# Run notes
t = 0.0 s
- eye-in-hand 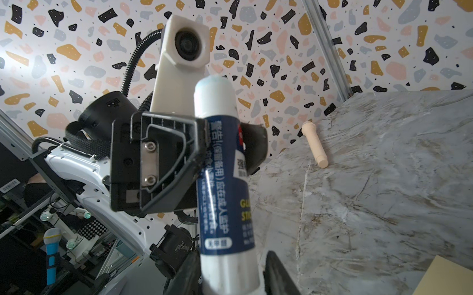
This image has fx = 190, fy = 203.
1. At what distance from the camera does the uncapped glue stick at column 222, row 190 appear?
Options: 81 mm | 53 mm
81 mm
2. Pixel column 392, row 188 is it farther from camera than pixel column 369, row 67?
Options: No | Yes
No
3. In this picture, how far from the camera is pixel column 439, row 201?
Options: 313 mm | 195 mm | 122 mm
313 mm
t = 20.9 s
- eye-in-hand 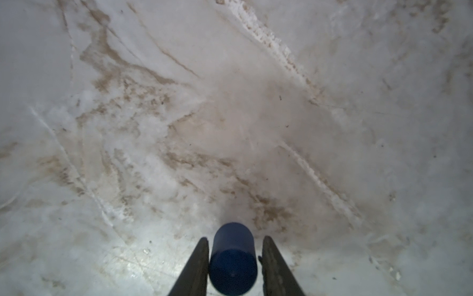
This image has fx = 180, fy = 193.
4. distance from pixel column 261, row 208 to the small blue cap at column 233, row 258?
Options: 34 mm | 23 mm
34 mm
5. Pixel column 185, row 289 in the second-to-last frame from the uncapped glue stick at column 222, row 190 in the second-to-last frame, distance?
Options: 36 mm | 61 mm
36 mm
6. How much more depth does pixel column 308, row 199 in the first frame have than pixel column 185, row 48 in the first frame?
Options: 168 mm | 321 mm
321 mm
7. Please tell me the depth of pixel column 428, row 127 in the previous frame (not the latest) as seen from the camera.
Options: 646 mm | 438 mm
438 mm
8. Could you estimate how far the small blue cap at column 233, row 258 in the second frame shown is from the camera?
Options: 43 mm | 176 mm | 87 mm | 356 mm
87 mm
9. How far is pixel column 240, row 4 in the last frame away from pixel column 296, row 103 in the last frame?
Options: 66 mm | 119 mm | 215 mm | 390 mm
66 mm
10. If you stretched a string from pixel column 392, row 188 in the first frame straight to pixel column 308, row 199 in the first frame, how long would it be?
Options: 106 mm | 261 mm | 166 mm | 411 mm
166 mm
